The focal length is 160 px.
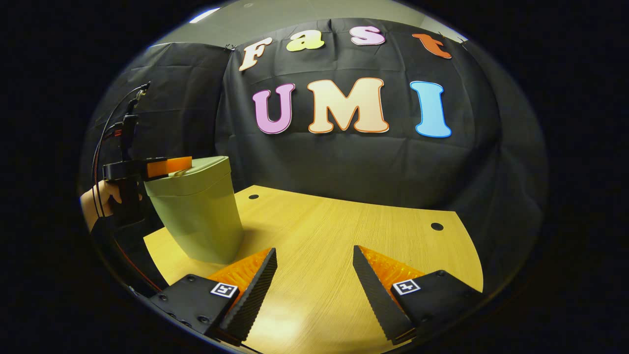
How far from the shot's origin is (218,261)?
34.4 cm

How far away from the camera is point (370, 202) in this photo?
69.3 centimetres

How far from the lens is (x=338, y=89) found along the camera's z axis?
55.0 centimetres

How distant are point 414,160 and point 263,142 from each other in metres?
0.729

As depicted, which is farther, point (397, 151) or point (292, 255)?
point (397, 151)

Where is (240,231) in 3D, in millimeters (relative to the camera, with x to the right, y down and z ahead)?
(-218, 134, 447)

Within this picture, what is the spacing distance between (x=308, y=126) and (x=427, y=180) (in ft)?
1.904

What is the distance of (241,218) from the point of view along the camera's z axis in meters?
0.577

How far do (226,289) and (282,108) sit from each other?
82.1cm

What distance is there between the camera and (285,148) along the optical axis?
76.0cm

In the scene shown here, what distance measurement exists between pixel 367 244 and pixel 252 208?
1.592ft

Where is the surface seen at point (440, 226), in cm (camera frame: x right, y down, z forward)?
(47.5, 14.1, 44.3)

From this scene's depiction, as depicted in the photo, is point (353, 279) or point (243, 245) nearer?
point (353, 279)

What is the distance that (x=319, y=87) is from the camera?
57.4 cm

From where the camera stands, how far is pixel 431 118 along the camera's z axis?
1.457 ft

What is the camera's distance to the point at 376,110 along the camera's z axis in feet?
1.732

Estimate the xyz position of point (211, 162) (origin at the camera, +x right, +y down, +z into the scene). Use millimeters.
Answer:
(-213, -71, 291)

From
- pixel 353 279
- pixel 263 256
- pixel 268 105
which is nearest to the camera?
pixel 263 256

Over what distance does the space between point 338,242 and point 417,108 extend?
0.640 meters

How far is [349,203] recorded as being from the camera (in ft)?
2.191

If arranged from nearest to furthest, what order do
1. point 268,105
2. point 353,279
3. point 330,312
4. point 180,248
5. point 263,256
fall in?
1. point 263,256
2. point 330,312
3. point 353,279
4. point 180,248
5. point 268,105

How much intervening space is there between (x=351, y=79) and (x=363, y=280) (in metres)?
0.754

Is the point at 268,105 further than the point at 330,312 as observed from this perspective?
Yes
